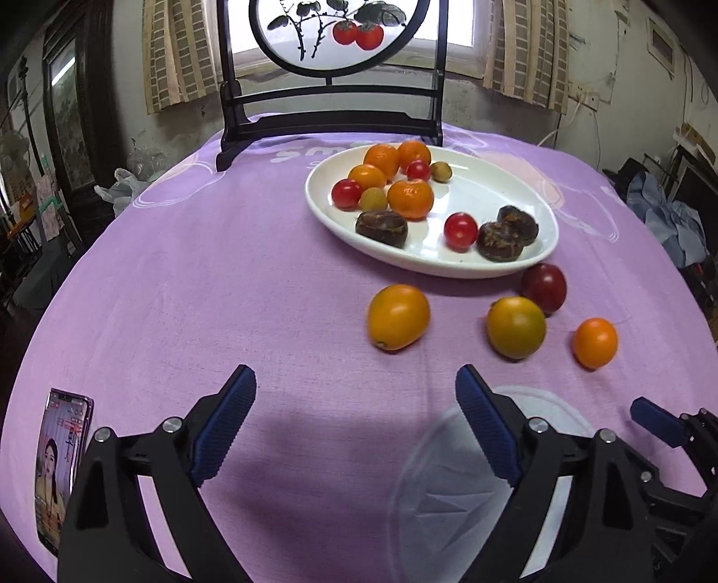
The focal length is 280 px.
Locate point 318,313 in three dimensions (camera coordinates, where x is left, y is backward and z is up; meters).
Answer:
(0.024, -0.184, -0.012)

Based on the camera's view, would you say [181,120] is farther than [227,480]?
Yes

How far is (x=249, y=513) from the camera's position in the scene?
0.099 metres

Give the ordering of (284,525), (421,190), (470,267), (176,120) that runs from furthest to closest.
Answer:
(176,120), (421,190), (470,267), (284,525)

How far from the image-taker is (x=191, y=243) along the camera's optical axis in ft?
0.772

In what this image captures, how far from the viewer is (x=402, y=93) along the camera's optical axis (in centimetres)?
33.4

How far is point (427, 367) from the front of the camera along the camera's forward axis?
15.7 centimetres

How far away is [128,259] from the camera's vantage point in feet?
0.729

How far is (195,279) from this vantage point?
20.4cm

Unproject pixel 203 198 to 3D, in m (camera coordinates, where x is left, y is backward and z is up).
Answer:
(0.189, -0.294, 0.122)

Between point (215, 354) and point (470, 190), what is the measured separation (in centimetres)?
31.4

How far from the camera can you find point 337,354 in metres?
0.164

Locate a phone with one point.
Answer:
(61, 466)

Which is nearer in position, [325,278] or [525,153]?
[325,278]

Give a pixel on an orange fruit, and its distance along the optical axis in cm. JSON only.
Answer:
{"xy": [398, 316], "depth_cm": 15.0}

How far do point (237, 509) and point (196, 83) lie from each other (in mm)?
1198

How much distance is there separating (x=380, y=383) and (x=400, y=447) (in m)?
0.039

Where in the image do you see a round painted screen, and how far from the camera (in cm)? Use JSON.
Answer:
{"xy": [332, 66], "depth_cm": 30.9}

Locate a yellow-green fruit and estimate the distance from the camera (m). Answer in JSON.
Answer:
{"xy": [516, 327], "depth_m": 0.141}

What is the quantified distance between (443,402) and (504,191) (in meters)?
0.272

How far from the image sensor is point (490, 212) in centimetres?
26.6

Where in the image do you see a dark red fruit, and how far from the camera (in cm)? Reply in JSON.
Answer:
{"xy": [543, 281], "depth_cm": 16.5}

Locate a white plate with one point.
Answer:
(487,265)
